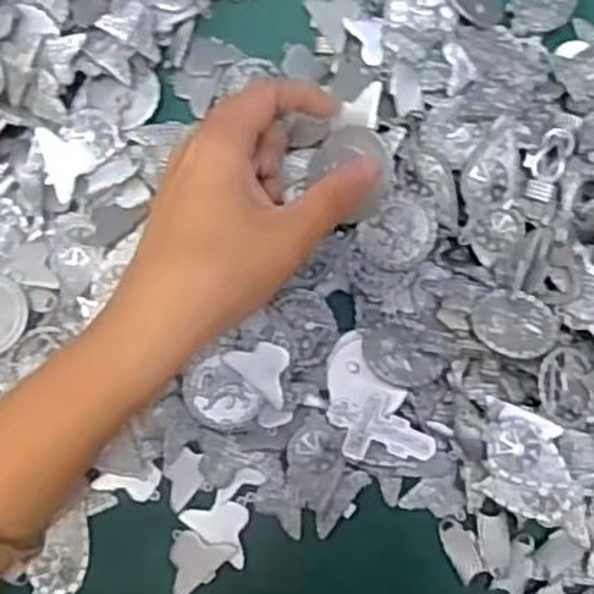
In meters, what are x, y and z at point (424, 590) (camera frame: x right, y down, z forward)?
(0.059, 0.137, 0.383)

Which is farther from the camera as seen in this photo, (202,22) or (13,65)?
(202,22)

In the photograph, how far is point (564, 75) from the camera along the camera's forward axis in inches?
15.83

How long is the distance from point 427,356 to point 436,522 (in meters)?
0.079

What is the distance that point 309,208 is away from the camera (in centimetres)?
31.6

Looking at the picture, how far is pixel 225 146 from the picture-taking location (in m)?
0.313

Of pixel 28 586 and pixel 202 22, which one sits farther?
pixel 202 22

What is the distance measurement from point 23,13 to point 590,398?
1.050 ft

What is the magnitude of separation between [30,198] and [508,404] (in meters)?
0.254

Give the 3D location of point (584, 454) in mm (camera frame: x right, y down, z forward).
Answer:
(132, 72, 376)

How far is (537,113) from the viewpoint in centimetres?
39.7

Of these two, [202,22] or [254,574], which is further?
[202,22]

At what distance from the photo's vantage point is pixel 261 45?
435mm

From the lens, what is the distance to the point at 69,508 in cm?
39.2

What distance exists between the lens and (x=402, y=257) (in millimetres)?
378

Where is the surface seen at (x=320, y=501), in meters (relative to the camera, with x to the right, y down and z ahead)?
(0.011, 0.094, 0.382)

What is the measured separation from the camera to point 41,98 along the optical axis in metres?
0.402

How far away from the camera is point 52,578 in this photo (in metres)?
0.390

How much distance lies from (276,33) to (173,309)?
204 millimetres

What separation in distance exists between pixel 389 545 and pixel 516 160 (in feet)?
0.620

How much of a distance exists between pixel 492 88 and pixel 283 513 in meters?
0.225
